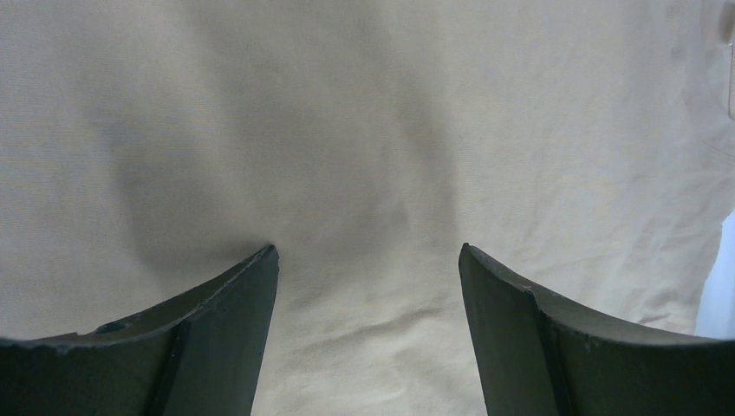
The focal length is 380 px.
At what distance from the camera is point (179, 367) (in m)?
0.072

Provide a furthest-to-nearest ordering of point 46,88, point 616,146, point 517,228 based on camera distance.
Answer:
1. point 616,146
2. point 517,228
3. point 46,88

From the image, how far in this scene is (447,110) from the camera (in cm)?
17.2

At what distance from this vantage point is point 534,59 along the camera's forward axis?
187mm

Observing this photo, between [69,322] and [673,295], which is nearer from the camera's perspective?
[69,322]

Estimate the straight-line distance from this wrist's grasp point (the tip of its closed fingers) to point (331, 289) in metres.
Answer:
0.028

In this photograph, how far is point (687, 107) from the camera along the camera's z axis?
9.83 inches

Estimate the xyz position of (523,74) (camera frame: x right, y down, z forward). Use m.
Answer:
(0.074, -0.068, 0.186)

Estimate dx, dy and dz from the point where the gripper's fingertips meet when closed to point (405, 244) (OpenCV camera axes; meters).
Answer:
(0.017, -0.002, 0.028)

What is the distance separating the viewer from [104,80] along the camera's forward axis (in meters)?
0.118

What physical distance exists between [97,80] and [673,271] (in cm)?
36.9

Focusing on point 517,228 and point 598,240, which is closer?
point 517,228

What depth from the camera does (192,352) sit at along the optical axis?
0.078 metres

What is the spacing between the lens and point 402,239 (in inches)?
6.93

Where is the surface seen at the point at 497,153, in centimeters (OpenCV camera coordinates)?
(6.3, -2.8, 19.0)

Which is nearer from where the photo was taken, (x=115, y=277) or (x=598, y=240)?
(x=115, y=277)

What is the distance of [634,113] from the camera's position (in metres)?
0.228

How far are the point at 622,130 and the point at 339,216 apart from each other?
0.610ft

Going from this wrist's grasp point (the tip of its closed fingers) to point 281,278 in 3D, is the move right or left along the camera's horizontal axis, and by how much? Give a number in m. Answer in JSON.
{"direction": "left", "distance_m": 0.036}

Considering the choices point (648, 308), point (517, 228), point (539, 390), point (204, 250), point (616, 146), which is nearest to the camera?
point (539, 390)

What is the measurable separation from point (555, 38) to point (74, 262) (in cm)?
22.9

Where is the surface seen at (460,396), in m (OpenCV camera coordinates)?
(0.050, 0.107, 0.213)

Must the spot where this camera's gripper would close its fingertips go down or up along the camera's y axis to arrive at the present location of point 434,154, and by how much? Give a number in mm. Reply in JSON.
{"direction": "up", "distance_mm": 44}

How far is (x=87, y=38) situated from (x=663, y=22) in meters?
0.289

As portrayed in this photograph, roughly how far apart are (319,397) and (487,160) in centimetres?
14.0

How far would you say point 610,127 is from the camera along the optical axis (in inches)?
8.72

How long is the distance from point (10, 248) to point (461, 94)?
0.581 feet
